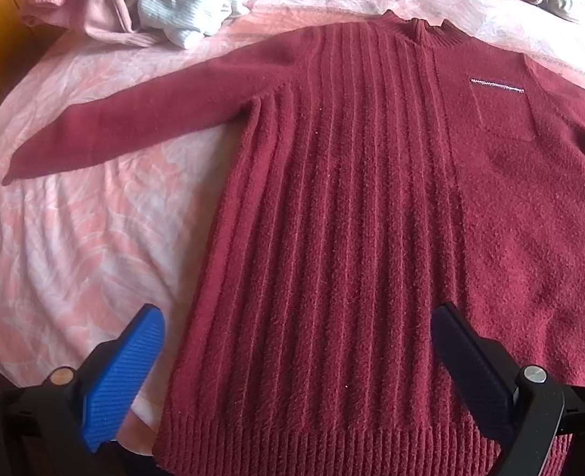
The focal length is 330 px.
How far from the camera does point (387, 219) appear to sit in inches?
11.29

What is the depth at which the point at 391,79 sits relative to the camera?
364mm

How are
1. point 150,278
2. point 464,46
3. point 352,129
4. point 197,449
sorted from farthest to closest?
1. point 464,46
2. point 352,129
3. point 150,278
4. point 197,449

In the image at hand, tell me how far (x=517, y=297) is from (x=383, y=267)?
0.434 ft

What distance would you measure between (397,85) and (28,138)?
58.8 centimetres

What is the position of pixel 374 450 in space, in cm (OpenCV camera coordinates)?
(5.9, 15.7, 20.2)

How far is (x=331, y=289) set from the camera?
267 mm

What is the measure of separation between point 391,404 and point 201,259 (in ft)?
0.66

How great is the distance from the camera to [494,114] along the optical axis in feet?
1.09

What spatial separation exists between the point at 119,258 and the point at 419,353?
0.29m

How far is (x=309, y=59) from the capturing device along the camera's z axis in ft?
1.28

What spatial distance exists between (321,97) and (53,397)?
1.219 ft

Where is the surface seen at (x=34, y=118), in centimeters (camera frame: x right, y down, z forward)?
(-47.4, -20.4, 44.2)

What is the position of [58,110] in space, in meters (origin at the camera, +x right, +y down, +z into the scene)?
(-0.403, -0.206, 0.433)

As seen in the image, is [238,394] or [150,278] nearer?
[238,394]

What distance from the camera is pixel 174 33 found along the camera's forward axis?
0.45 metres

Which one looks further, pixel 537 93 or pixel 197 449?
pixel 537 93

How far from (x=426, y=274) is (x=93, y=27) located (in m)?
0.66

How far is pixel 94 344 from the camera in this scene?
261 mm

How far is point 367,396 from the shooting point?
22.5 centimetres

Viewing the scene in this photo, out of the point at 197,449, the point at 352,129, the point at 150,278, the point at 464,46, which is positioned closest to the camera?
the point at 197,449

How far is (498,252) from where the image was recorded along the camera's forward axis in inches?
10.31

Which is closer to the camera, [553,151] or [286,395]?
[286,395]
